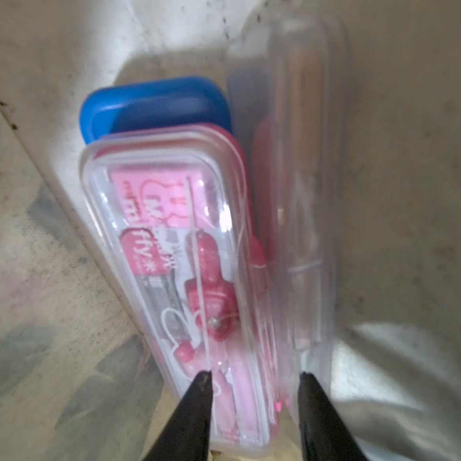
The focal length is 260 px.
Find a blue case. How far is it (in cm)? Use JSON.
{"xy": [187, 100], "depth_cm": 7.7}
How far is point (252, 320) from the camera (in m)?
0.094
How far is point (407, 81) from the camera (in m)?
0.064
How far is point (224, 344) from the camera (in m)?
0.098
